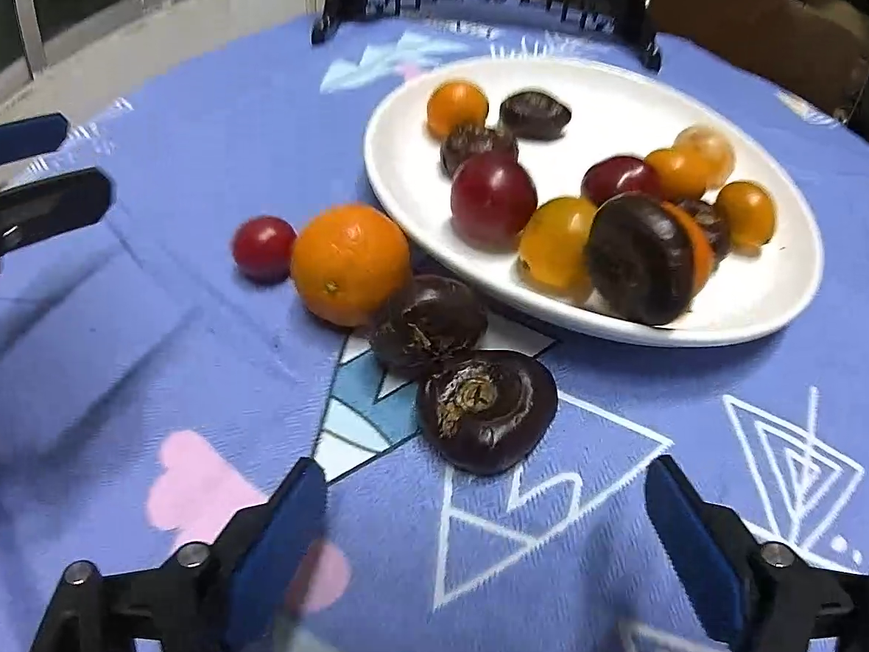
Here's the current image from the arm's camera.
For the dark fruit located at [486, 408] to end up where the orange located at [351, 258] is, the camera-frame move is 46 millimeters left, 49 millimeters up and 7 millimeters forward.
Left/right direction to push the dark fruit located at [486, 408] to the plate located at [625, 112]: right.
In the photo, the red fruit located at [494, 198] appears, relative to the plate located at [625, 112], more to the left.
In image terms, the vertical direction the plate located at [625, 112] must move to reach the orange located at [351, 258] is down.
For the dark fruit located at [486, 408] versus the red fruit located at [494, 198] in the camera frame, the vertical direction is down.
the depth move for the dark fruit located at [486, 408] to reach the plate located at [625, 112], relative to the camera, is farther
